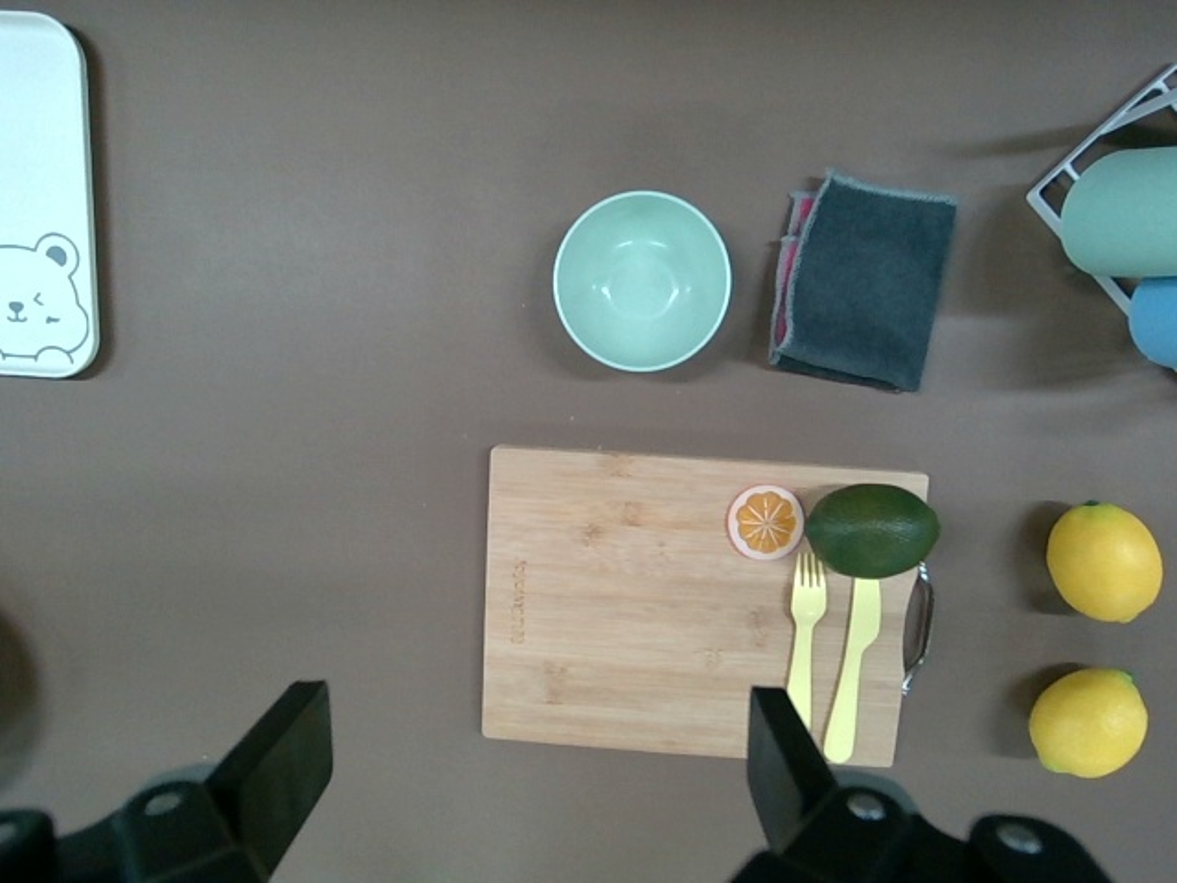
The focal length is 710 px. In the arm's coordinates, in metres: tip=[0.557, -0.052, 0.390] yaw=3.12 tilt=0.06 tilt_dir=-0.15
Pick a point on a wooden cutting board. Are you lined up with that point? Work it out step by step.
Wooden cutting board: pixel (699, 598)
Where the gripper would land: (605, 469)
Error right in the picture ≈ 0.071 m
Error up in the picture ≈ -0.100 m
Picture right, in the arm's axes = (cos(yaw), sin(yaw)) = (cos(3.12), sin(3.12)) = (-1.000, 0.022)
Picture up, in the arm's axes = (-sin(yaw), cos(yaw)) = (-0.022, -1.000)
Move = error right × picture right + error up × picture up = 0.071 × (-1.000, 0.022) + (-0.100) × (-0.022, -1.000) = (-0.069, 0.102) m
Target = tip + move = (0.557, -0.052) + (-0.069, 0.102) = (0.488, 0.050) m
Distance to move = √((-0.069)² + 0.102²) = 0.123 m
Lined up (within 0.02 m)? 0.123 ≥ 0.02, so no
